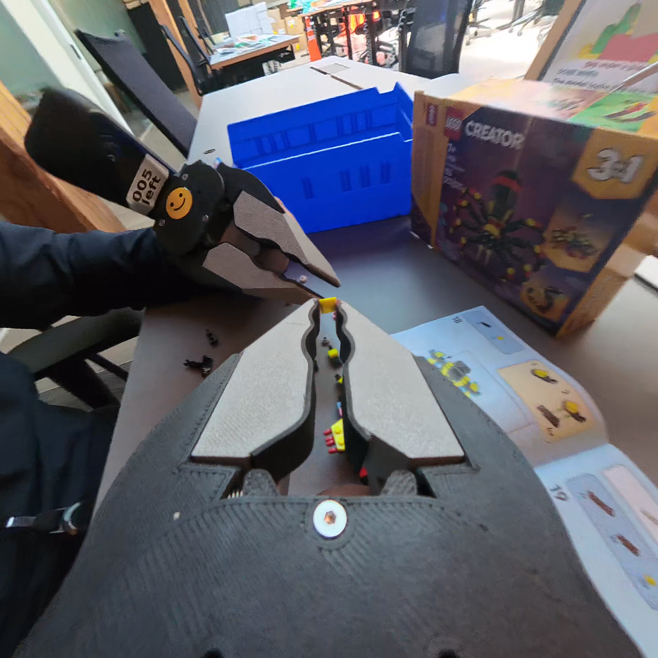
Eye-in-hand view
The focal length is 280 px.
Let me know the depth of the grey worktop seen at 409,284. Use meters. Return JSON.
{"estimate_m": 0.291}

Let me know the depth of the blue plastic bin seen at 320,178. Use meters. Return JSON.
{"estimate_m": 0.324}

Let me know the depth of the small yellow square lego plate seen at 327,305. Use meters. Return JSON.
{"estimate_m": 0.148}

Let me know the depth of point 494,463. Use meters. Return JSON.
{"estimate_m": 0.063}

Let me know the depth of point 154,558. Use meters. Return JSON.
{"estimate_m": 0.045}

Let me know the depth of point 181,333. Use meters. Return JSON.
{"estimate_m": 0.315}

